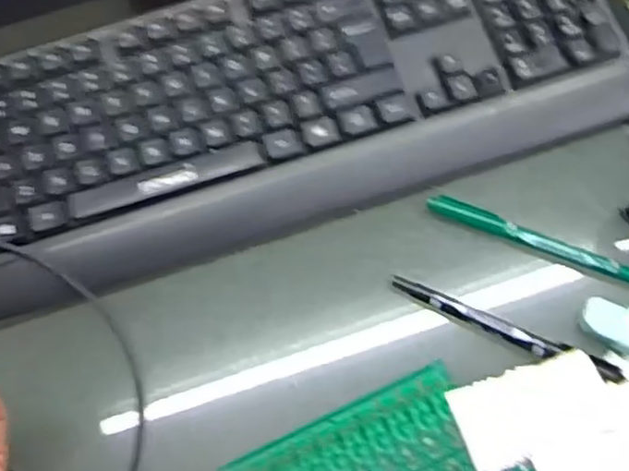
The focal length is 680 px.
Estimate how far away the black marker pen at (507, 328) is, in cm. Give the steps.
Opposite edges: (392, 285), (624, 381)
Real size across the view ≈ 14.1 cm
Size in the image = sqrt((624 - 392)^2 + (381 - 285)^2) = 251 px
Depth = focal length * real size / size in the image = 680 * 14.1 / 251 = 38.2 cm
